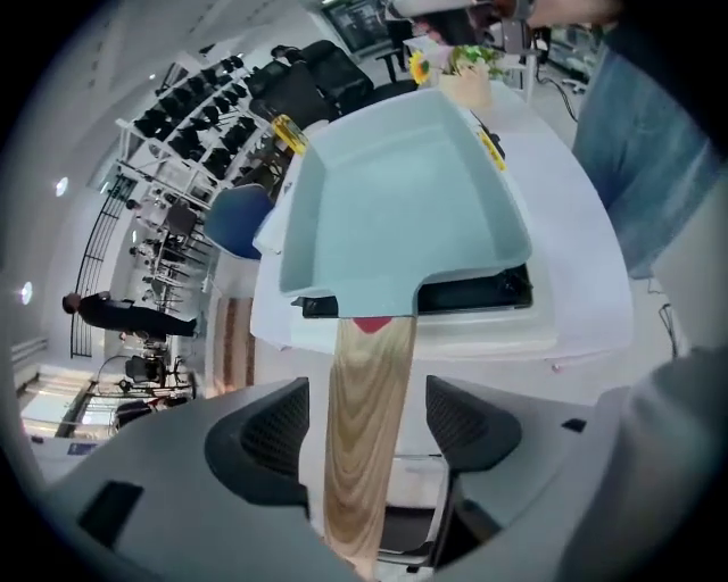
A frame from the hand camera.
From the lens, the point at [233, 252] is about 2.4 ft away.
Relative to the point at [313, 366], the point at [213, 290] is further back by 1.7 ft.
The range from the camera to the point at [247, 348] is 4.8 ft.
